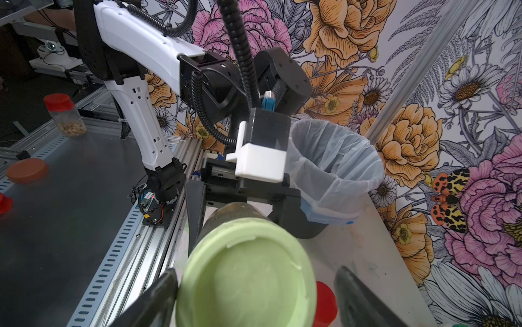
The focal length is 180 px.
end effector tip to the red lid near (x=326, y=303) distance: 33.8 cm
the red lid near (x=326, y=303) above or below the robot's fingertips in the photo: below
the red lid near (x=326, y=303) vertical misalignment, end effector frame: 27.6 cm down
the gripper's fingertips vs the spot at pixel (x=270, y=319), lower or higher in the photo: higher
